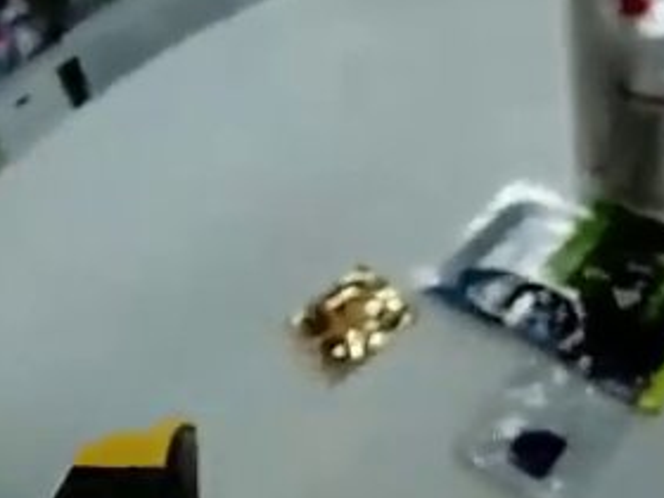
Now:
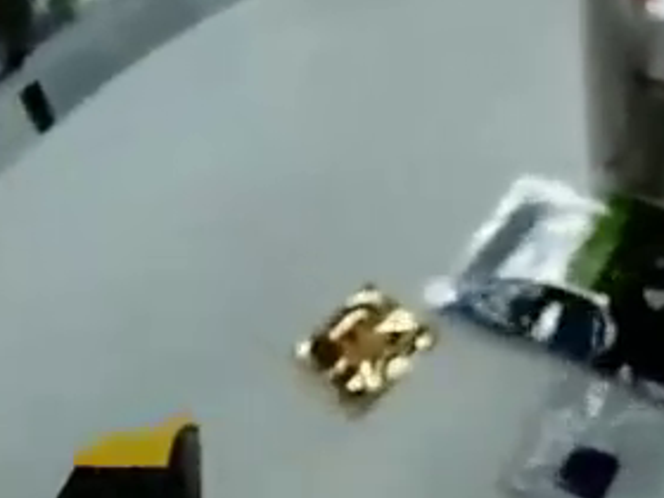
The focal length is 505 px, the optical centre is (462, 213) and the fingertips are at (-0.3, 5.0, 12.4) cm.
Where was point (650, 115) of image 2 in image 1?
[633, 126]
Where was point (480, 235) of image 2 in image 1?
[469, 228]
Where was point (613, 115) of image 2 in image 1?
[597, 124]
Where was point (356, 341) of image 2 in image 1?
[344, 315]
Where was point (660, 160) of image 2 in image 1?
[643, 169]
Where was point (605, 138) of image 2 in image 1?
[590, 146]
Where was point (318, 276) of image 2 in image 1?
[318, 256]
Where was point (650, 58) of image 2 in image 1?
[633, 72]
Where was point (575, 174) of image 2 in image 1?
[560, 178]
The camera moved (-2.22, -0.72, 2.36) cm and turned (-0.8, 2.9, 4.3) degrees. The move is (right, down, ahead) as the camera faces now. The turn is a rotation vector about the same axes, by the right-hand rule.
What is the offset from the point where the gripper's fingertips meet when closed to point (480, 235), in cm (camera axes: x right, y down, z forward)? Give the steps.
Match in image 1: (469, 228)
Lens distortion: small
With the camera's turn undone = (469, 228) rotated by (0.8, -2.9, -4.3) degrees = (444, 221)
Disparity in x = 444 - 480 = -36 px
Pixels from centre = 444 - 462 = -18 px
Depth = (focal length · move right - pixels from centre · move ahead) / disparity = (505 · (-2.22) - (-18) · 2.36) / (-36) = (-1121.1 - (-42.48)) / (-36) = -1078.62 / (-36) = 30.0 cm
Right of the camera = (x - centre x) · depth / focal length = (480 - 462) · 30.0 / 505 = 1.1 cm
Down from the camera = (y - centre y) · depth / focal length = (235 - 213) · 30.0 / 505 = 1.3 cm
From the fingertips = (right, down, depth) - fingertips = (1.1, 1.3, 30.0) - (-0.3, 5.0, 12.4) = (1.4, -3.7, 17.6) cm
Between the fingers? no
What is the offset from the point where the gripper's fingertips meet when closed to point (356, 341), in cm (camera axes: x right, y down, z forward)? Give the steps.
Match in image 1: (344, 315)
Lens distortion: small
With the camera's turn undone = (344, 315) rotated by (0.8, -2.9, -4.3) degrees = (325, 319)
Disparity in x = 325 - 356 = -31 px
Pixels from centre = 325 - 462 = -137 px
Depth = (focal length · move right - pixels from centre · move ahead) / disparity = (505 · (-2.22) - (-137) · 2.36) / (-31) = (-1121.1 - (-323.32)) / (-31) = -797.78 / (-31) = 25.7 cm
Right of the camera ≈ -5.6 cm
Down from the camera ≈ 6.8 cm
From the fingertips = (right, down, depth) - fingertips = (-5.6, 6.8, 25.7) - (-0.3, 5.0, 12.4) = (-5.3, 1.8, 13.3) cm
Between the fingers? no
